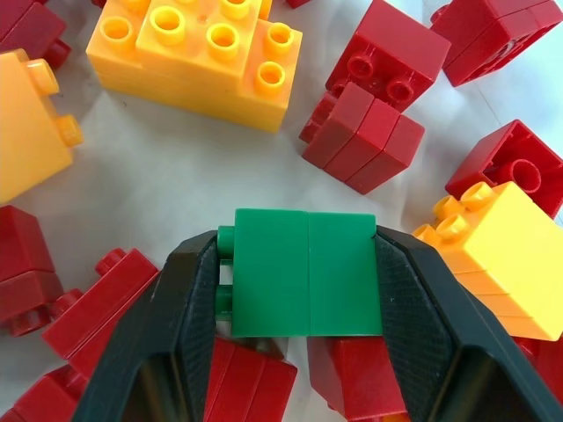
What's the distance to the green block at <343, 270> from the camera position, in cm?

9.3 centimeters.

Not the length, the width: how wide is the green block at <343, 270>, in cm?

1.8 centimeters.

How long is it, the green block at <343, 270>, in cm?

3.2 centimeters.

